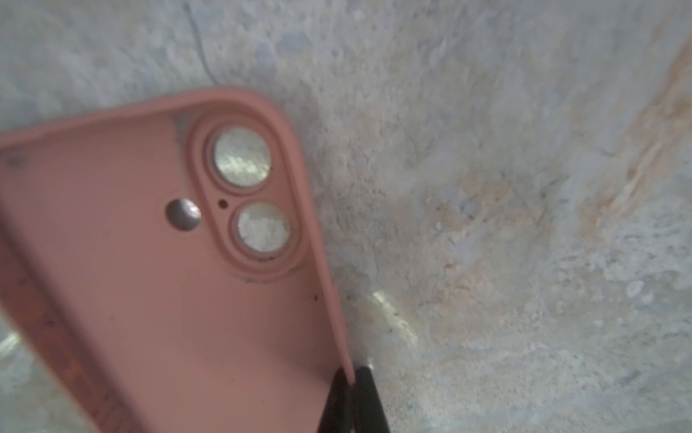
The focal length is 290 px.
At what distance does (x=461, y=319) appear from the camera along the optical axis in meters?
0.093

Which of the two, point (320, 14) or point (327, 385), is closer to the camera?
point (320, 14)

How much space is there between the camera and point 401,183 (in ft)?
0.250

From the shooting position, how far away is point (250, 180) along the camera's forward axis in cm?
7.2

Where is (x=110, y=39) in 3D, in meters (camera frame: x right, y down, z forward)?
(-0.050, -0.035, 0.061)

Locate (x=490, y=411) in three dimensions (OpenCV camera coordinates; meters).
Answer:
(0.056, 0.070, 0.109)

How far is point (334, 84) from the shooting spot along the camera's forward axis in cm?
6.7

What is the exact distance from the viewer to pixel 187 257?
0.077m

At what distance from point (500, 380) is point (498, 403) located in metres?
0.011

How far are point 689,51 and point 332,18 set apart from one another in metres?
0.089

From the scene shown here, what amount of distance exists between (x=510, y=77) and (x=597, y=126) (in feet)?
0.094

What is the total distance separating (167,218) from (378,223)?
0.178 feet

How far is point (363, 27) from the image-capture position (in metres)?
0.064

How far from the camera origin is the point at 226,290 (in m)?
0.081

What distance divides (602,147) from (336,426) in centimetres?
9.7

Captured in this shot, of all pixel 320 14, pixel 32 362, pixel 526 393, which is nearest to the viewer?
pixel 320 14

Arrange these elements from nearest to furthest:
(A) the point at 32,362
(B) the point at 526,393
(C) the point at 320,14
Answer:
(C) the point at 320,14 < (A) the point at 32,362 < (B) the point at 526,393

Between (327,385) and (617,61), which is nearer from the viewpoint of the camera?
(617,61)

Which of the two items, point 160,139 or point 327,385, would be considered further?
point 327,385

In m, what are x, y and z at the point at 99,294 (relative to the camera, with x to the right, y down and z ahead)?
(-0.066, 0.019, 0.078)

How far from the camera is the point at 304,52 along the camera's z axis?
6.5 cm

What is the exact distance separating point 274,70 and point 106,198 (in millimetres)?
50

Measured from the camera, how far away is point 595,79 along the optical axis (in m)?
0.071
